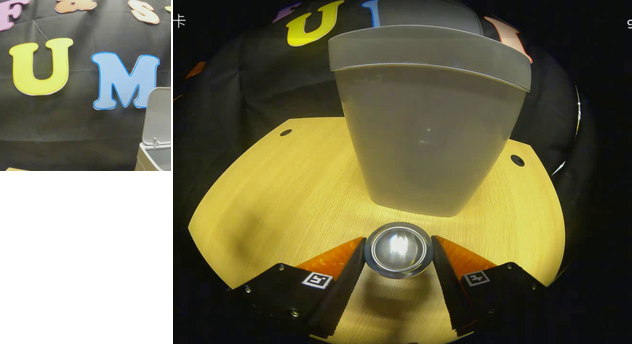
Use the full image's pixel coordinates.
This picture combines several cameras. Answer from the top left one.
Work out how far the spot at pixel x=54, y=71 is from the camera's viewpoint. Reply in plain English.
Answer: About 27.2 inches.
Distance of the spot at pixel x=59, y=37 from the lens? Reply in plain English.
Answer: That's 28.7 inches.
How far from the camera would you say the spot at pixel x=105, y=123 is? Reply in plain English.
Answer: I'd say 26.6 inches.
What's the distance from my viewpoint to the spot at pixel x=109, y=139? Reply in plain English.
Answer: 26.2 inches, roughly.
